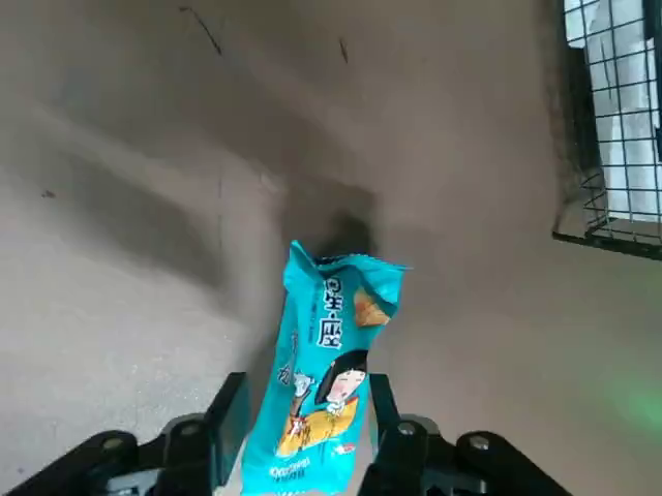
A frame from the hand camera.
Give the pixel coordinates of the teal chips packet.
(x=322, y=362)
Say the depth of the point at (x=319, y=50). I need it in mm. Roughly is fine. Just the number.
173
Please report the distance between the lens and the point at (x=287, y=14). I need it in mm. Roughly is fine. Just the number.
165
